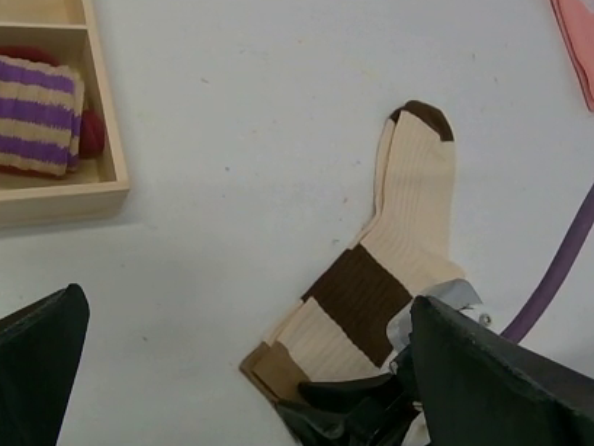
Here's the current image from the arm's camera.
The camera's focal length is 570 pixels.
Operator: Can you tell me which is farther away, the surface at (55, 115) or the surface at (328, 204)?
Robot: the surface at (328, 204)
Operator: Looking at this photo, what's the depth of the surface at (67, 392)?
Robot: 13 cm
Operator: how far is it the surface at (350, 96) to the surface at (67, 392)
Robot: 42 cm
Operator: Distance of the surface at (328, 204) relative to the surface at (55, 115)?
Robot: 22 cm
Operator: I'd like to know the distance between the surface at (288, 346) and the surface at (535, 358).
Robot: 31 cm
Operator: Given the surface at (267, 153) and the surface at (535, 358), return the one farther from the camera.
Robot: the surface at (267, 153)
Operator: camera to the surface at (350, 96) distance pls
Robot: 51 cm
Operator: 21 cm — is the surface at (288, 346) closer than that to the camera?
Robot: no
